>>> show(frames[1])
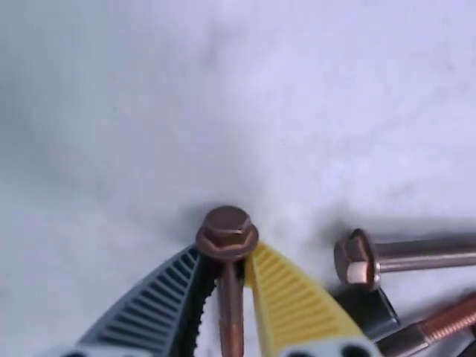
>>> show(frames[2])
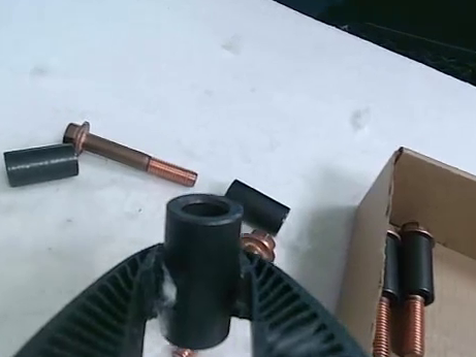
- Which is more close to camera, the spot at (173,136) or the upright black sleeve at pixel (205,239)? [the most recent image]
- the upright black sleeve at pixel (205,239)
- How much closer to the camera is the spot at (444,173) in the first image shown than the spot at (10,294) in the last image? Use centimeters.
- 7.8 centimetres
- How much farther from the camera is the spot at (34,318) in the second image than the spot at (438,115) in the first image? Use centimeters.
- 8.4 centimetres
